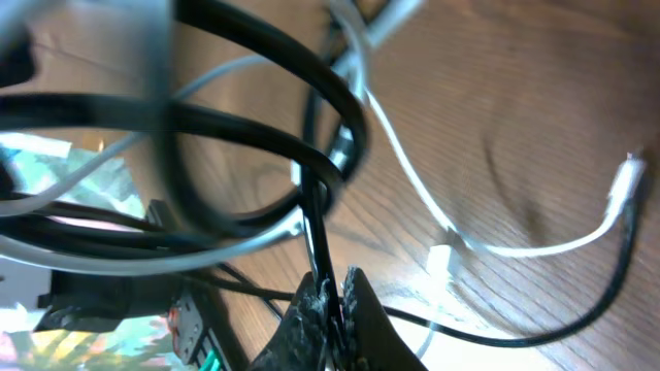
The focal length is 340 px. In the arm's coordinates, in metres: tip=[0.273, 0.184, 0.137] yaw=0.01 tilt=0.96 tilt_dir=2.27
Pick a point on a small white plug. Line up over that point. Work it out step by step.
Small white plug: at (442, 259)
Spot straight below the gripper: (493, 289)
Gap right in the image: about -0.030 m
Gap up in the image: about 0.019 m
Image right, in the arm's axes = (cos(yaw), sin(yaw)) = (cos(0.01), sin(0.01)) = (1.000, 0.010)
Image up, in the arm's axes = (-sin(yaw), cos(yaw)) = (-0.010, 1.000)
Move = gap right * image right + gap up * image up = -0.030 * (1.000, 0.010) + 0.019 * (-0.010, 1.000) = (-0.030, 0.019) m
Target = tip + move = (0.273, 0.184) + (-0.030, 0.019) = (0.243, 0.203) m
Distance to move = sqrt((-0.030)^2 + 0.019^2) = 0.036 m
Lined up before the move (within 0.02 m)? 0.036 >= 0.02, so no
